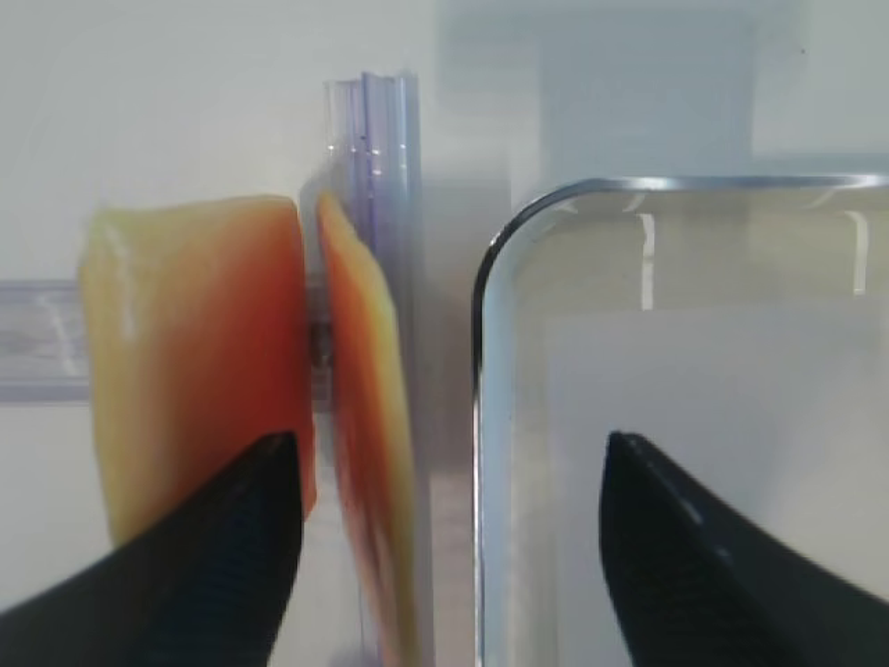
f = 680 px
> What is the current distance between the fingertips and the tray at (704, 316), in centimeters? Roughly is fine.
Roughly 9 centimeters.
